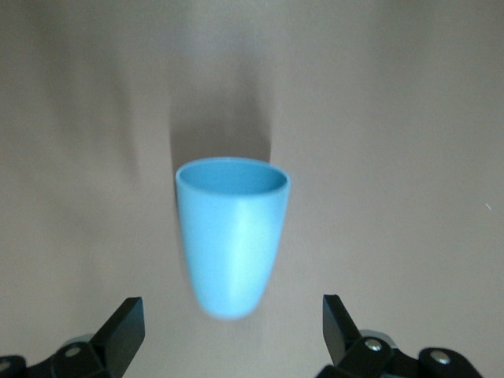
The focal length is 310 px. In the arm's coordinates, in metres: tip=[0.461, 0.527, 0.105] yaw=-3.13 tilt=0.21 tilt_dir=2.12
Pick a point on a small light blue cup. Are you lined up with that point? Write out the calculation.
Small light blue cup: pixel (231, 198)
Spot straight below the gripper: (229, 256)
Gap right in the image ~ 0.004 m
Gap up in the image ~ 0.045 m
Image right, in the arm's axes = (cos(yaw), sin(yaw)) = (cos(-3.13), sin(-3.13)) = (-1.000, -0.012)
Image up, in the arm's axes = (-sin(yaw), cos(yaw)) = (0.012, -1.000)
Move = gap right * image right + gap up * image up = 0.004 * (-1.000, -0.012) + 0.045 * (0.012, -1.000) = (-0.003, -0.045) m
Goal = tip + move = (0.461, 0.527) + (-0.003, -0.045) = (0.458, 0.482) m
Length of the move = sqrt((-0.003)**2 + (-0.045)**2) = 0.045 m
Lined up (within 0.02 m)? 0.045 >= 0.02, so no
